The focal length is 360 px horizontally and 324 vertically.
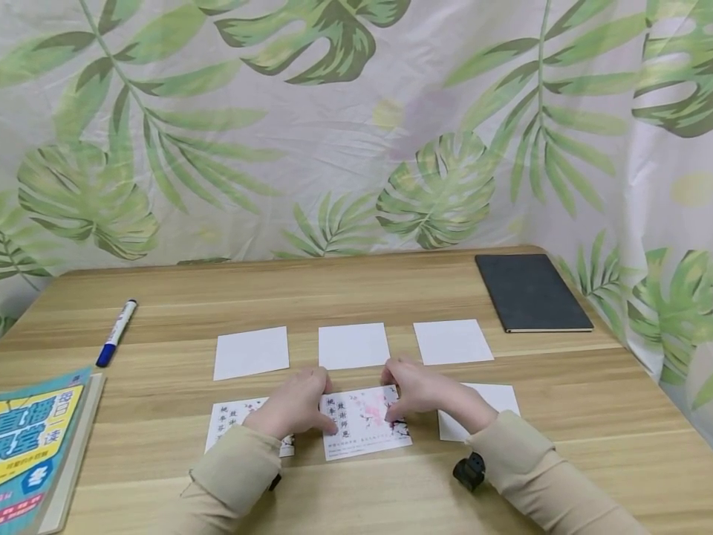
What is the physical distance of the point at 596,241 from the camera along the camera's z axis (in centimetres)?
64.4

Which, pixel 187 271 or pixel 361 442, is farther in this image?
pixel 187 271

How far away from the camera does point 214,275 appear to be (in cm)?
71.5

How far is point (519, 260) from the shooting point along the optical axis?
2.422 feet

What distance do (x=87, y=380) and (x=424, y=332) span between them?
49.4cm

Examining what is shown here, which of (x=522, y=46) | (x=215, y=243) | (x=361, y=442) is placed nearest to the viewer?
(x=361, y=442)

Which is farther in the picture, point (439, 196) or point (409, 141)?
point (439, 196)

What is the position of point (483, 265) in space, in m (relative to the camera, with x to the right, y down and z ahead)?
(0.260, -0.003, 0.728)

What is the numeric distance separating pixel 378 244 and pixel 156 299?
433 millimetres

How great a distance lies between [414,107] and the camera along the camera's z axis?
1.904 feet

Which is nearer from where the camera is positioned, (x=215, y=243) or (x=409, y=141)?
(x=409, y=141)

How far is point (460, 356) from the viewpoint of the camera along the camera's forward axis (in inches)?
21.79

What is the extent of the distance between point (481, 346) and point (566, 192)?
0.37 metres

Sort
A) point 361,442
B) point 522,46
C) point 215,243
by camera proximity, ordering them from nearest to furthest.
point 361,442
point 522,46
point 215,243

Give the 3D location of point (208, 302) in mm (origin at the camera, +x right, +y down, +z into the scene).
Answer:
(-265, 70, 652)

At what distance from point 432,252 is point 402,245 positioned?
0.228 feet

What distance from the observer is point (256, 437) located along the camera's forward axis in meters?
0.35

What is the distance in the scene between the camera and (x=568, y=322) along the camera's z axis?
598 mm

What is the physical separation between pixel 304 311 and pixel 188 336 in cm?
19.3

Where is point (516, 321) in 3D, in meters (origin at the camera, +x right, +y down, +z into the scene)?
(0.270, 0.102, 0.601)

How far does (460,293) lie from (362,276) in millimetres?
187

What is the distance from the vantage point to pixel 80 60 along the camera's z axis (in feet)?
1.62

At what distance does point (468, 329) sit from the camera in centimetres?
59.8
